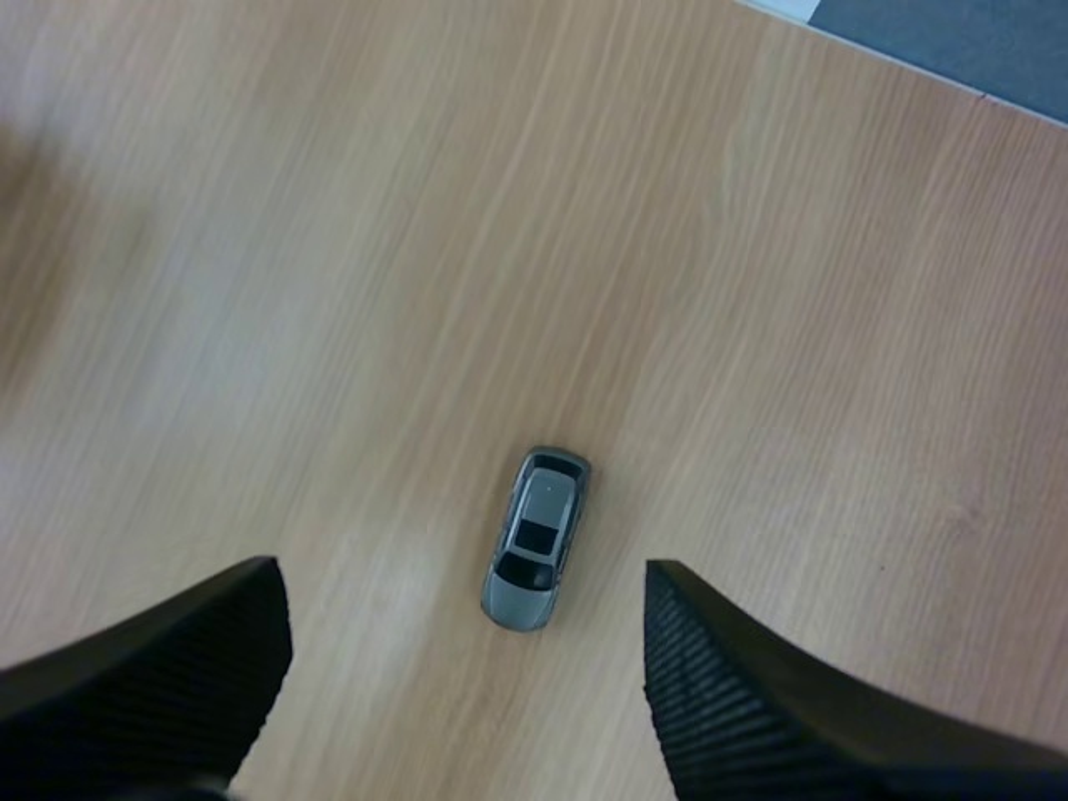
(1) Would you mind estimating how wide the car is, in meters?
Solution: 0.026
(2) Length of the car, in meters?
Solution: 0.067
